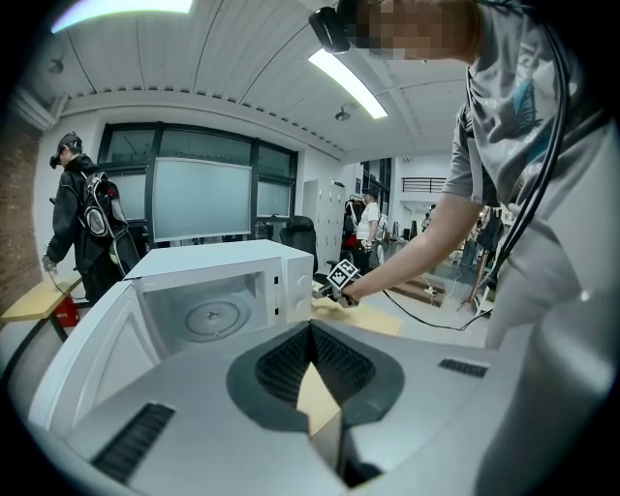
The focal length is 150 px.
### What's nearer the camera in this picture, pixel 182,183 or pixel 303,194?
pixel 182,183

### How far apart, point to point, are pixel 328,149 and pixel 303,194 in metres? Round it. Leave out the unit.
1.3

### Which one's further back, pixel 221,267 or pixel 324,219?
pixel 324,219

### Give the 3D distance separating pixel 307,188 and pixel 232,214. Report lengths in metres. Round it. Leave out the unit.
1.5

### I want to know how far pixel 307,188 is from the camera. Report lengths in metres. Round it. Leave out the unit.
2.8

### Determine the distance from pixel 221,267 to pixel 324,219. Report lengths in metres. Round it. Leave out the unit.
2.7

### So how far away from us is pixel 328,149 in this picture in metres? Round it. Leave out the unit.
3.0

